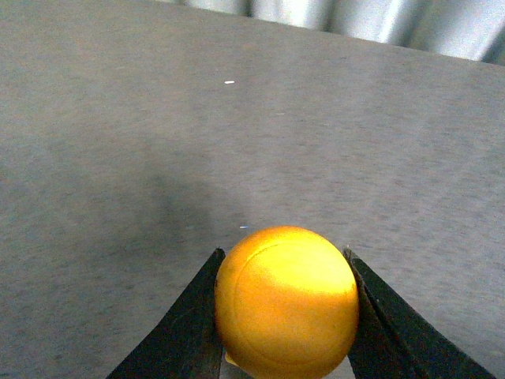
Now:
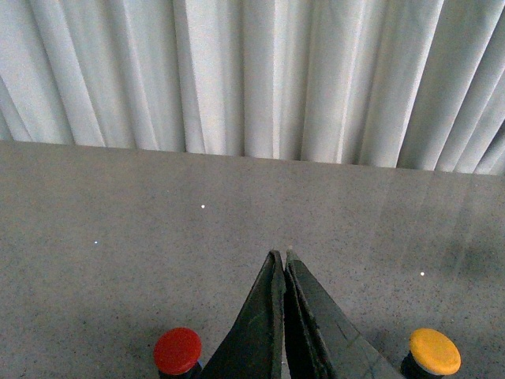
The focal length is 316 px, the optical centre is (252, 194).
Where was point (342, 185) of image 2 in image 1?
[486, 105]
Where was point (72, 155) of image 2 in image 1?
[103, 11]
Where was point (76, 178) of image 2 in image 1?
[110, 50]
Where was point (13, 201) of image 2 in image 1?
[31, 80]
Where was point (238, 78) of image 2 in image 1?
out of view
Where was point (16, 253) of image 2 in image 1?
[39, 166]
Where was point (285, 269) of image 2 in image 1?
on the gripper
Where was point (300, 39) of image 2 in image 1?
out of view
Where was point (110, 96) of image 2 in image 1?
out of view
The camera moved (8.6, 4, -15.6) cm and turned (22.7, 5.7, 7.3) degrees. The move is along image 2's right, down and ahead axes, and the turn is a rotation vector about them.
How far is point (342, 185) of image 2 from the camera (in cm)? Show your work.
Same point in image 1: (486, 105)
Lens distortion: small
Without the rotation = (486, 105) rotated by (-22.7, -5.7, -7.3) degrees = (428, 210)
Parallax in x = 428 - 342 = 86 px
Pixels from centre = 428 - 252 = 176 px
Depth = (focal length * move right - pixels from centre * move ahead) / parallax = (316 * 8.6 - 176 * (-15.6)) / 86 = (2717.6 - (-2745.6)) / 86 = 5463.2 / 86 = 63.5 cm
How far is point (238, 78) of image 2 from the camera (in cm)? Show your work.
Same point in image 1: out of view, so can't triangulate
Depth by eye ≈ 63.3 cm
